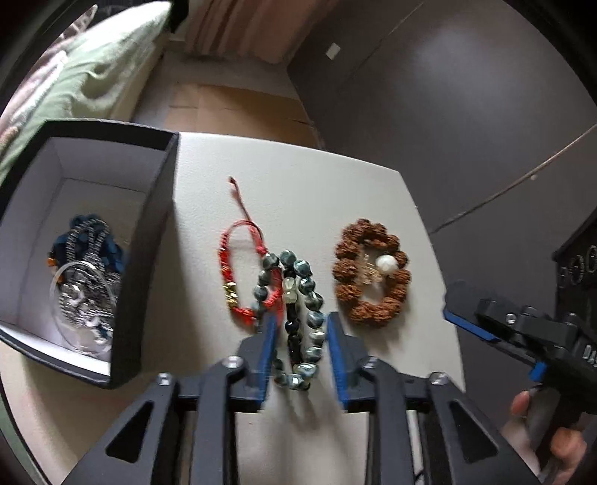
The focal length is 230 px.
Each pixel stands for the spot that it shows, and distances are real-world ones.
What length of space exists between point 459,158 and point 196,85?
112.9cm

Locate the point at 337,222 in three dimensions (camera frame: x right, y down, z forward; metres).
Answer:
(0.033, -0.032, 0.200)

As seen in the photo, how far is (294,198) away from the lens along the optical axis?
0.19 metres

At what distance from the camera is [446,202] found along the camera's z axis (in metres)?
0.53

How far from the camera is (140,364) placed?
9.5 centimetres

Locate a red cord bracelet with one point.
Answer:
(239,269)

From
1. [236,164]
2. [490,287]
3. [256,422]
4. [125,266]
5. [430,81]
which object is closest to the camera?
[125,266]

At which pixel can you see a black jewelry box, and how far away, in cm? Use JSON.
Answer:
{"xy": [149, 239], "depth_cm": 9.3}

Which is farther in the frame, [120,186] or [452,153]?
[452,153]

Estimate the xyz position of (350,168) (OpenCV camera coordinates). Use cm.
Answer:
(5.6, -10.2, 23.9)

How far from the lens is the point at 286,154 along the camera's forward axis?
0.665 feet

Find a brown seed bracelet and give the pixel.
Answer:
(369, 272)

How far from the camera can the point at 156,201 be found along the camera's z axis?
88mm

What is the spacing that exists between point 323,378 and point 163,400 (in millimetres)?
112

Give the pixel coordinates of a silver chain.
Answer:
(84, 276)

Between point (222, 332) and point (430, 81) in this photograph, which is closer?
point (222, 332)

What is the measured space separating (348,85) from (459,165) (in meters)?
0.62

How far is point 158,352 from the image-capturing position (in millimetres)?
103

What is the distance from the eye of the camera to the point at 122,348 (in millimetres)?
61

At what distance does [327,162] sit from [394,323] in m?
0.17

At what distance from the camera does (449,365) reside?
0.21 metres
